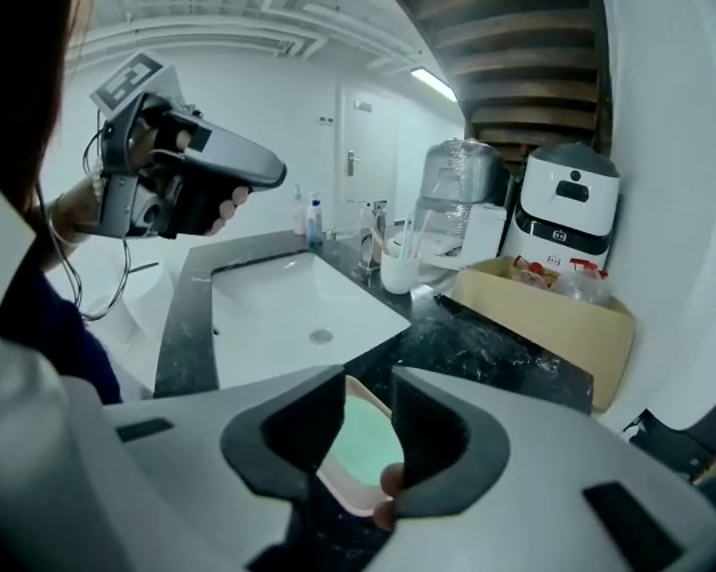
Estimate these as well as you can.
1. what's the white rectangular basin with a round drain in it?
that's a sink set into the dark countertop.
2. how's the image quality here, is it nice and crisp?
not really, it's a bit soft and has a cool bluish-green tint.
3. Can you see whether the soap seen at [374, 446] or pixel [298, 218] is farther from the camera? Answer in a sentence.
I think pixel [298, 218].
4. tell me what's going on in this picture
someone is holding a gripper device by a washroom counter, while another gripper in the foreground is around a pale green item with a pinkish rim.
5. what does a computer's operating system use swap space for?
extra memory when ram runs low
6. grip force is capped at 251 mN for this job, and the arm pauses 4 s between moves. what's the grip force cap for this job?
the grip force cap is 251 mN.
